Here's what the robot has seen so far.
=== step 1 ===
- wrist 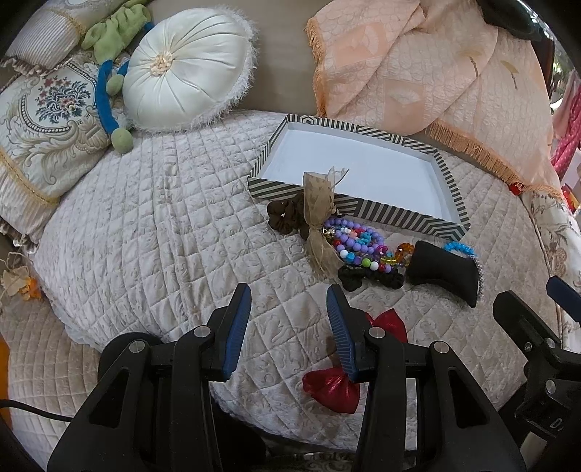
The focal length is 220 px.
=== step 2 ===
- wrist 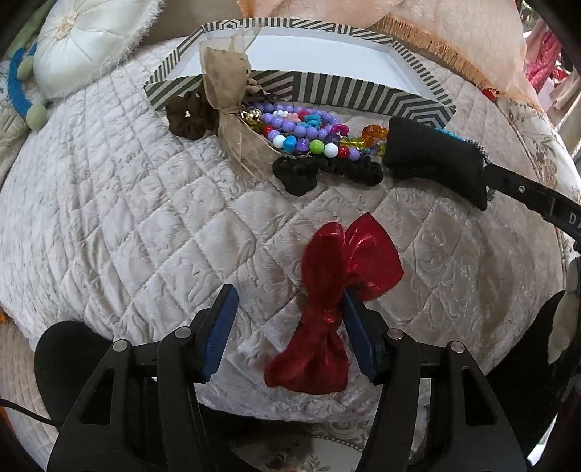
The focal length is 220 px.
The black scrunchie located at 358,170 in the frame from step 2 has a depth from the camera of one hundred thirty-nine millimetres.
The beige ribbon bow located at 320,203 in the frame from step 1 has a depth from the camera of two hundred twenty-four millimetres.
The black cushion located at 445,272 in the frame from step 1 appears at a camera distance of two hundred six millimetres.
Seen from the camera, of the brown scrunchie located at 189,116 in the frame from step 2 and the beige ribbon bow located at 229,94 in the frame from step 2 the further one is the brown scrunchie.
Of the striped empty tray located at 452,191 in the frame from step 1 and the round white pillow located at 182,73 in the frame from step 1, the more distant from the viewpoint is the round white pillow.
